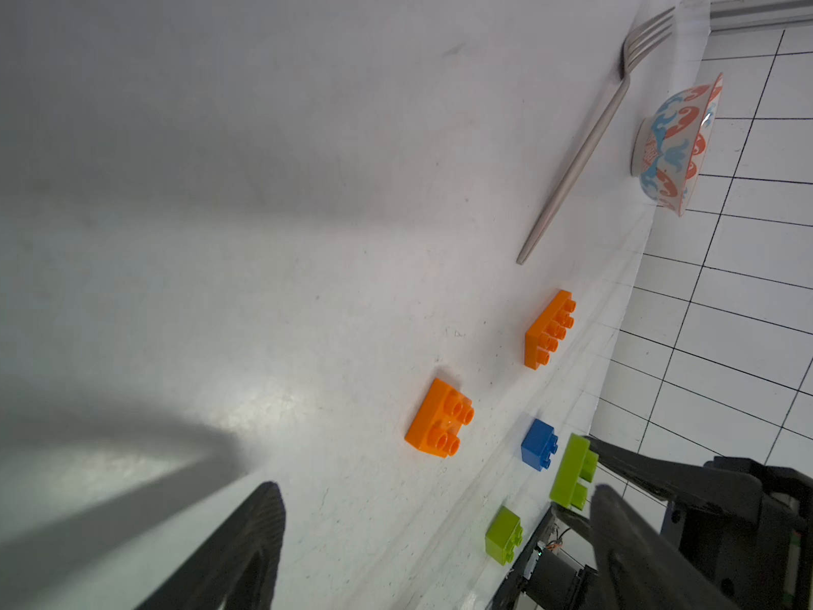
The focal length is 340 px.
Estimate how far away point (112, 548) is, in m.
0.079
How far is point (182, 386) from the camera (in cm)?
8.2
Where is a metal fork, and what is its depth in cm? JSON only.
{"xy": [655, 30], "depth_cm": 26.8}
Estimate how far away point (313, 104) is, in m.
0.086
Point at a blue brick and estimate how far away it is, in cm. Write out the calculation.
Location: (540, 443)
Edges: (530, 465), (550, 426)
Span in pixels = √((550 - 530)² + (465 - 426)²) = 44 px
True span ≈ 4.1 cm
Distance = focal length × true span / span in pixels = 340 × 4.1 / 44 = 31.7 cm
